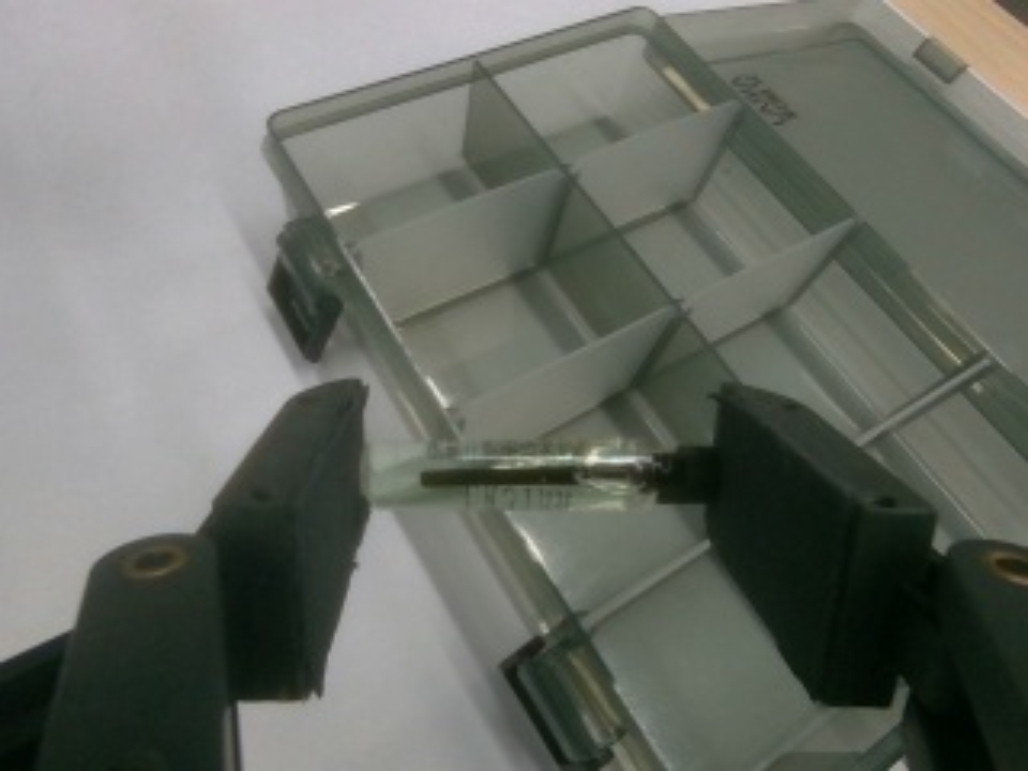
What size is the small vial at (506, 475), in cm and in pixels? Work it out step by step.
Real size ~ 3.7 cm
Edges: (364, 475), (663, 475)
Size in the image = 663 - 364 = 299 px
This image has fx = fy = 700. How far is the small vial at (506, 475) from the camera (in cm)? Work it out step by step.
Depth = focal length * real size / size in the image = 700 * 3.7 / 299 = 8.7 cm
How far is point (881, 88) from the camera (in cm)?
27.6
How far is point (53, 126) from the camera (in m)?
0.223
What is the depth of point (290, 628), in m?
0.066
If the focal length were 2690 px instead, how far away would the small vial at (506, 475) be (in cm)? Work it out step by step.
Depth = focal length * real size / size in the image = 2690 * 3.7 / 299 = 33.3 cm
